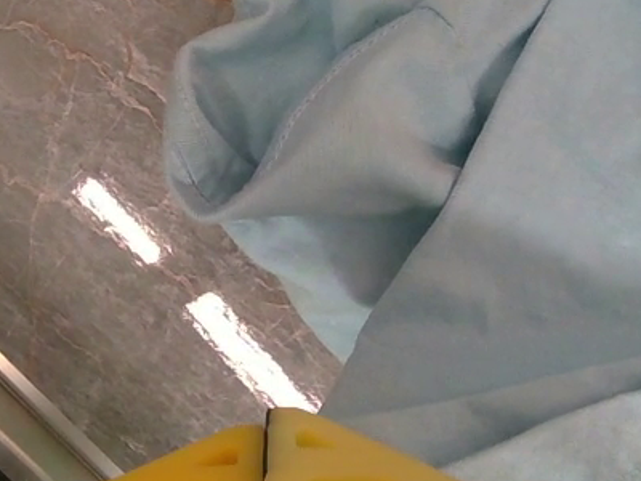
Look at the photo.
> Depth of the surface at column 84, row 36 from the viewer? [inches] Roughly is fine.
6 in.
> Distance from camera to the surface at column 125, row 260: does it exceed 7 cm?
Yes.
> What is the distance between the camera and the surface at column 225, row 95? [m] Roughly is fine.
0.15 m.
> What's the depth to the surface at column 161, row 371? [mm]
182 mm.
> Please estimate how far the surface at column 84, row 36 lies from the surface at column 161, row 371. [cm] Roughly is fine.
10 cm.
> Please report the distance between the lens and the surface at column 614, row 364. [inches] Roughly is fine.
6 in.
